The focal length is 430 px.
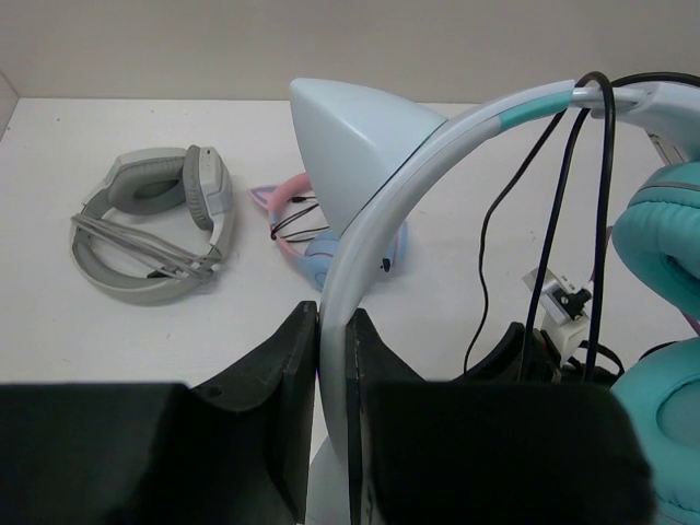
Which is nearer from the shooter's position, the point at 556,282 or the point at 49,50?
the point at 556,282

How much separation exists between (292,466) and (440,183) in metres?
0.636

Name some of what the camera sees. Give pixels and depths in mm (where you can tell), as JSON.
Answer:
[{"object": "teal cups", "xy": [662, 235], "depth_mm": 143}, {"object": "thin black cable", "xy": [558, 208]}, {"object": "headband", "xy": [361, 235], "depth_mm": 122}]

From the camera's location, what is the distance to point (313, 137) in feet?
0.424

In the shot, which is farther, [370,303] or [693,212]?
[370,303]

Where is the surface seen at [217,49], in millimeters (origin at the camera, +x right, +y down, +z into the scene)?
(-202, -329, 647)

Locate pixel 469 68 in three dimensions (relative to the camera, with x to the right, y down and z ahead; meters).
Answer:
(0.200, -0.330, 0.712)

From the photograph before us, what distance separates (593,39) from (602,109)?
0.712 meters

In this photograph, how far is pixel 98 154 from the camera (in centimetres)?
64.9

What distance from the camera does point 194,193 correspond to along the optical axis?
1.723 ft

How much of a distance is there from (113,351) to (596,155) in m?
0.805

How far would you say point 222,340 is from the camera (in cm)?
52.5

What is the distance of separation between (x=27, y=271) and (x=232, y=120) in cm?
36.8

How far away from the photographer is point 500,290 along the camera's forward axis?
59.2 cm

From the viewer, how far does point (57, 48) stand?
62.5 cm

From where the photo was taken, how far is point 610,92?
0.122 metres

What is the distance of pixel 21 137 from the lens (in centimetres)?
65.2

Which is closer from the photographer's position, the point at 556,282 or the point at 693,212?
the point at 693,212
